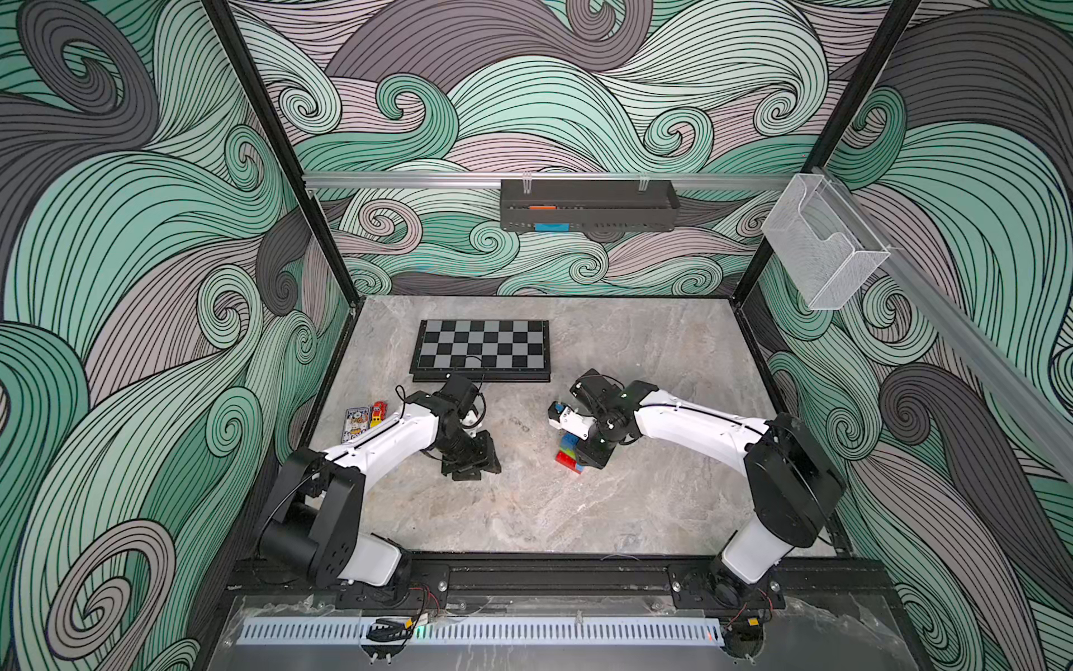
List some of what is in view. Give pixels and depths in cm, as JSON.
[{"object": "black grey chessboard", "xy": [504, 350], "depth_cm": 105.7}, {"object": "black base rail", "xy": [834, 576], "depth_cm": 77.7}, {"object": "white perforated cable duct", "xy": [424, 629], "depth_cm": 71.0}]
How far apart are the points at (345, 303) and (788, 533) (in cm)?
120.5
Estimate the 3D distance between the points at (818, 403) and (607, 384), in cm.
59.2
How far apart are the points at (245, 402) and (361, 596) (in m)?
0.432
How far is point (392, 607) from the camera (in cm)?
71.8
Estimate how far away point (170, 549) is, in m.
0.635
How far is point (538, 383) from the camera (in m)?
1.030
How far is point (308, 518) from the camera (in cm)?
45.5
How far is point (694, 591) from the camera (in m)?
0.731
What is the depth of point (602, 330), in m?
1.163
